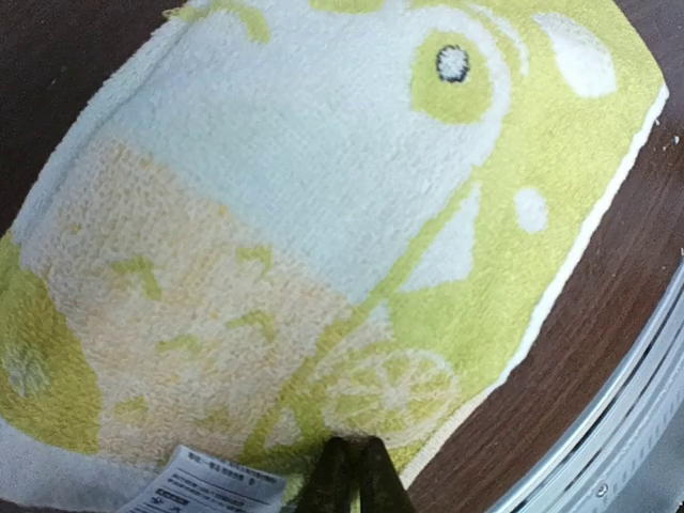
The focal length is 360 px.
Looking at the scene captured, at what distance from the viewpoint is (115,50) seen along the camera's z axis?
0.062 m

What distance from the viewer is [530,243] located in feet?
0.311

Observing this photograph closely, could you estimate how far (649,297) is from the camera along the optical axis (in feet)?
0.481

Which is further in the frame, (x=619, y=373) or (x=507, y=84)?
(x=619, y=373)

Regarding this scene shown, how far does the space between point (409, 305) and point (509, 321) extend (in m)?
0.036

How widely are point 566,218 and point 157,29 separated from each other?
0.126m

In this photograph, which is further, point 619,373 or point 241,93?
point 619,373

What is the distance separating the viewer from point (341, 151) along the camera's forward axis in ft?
0.238

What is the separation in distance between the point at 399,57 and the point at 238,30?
3.6cm

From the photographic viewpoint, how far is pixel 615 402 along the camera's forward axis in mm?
150

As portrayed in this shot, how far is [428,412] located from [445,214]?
0.182 ft

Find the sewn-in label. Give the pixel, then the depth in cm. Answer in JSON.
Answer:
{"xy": [203, 486], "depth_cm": 7.7}

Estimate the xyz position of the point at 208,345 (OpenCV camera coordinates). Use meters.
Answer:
(-0.031, 0.017, 0.072)

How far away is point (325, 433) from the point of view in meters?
0.086

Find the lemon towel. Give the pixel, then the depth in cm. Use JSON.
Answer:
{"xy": [321, 213], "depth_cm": 7.4}

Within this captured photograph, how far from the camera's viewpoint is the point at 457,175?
0.269 ft

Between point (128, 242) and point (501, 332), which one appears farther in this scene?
point (501, 332)

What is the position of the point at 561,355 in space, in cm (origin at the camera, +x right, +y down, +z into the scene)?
(8.4, 3.5, 12.4)

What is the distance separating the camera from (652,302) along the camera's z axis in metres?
0.149
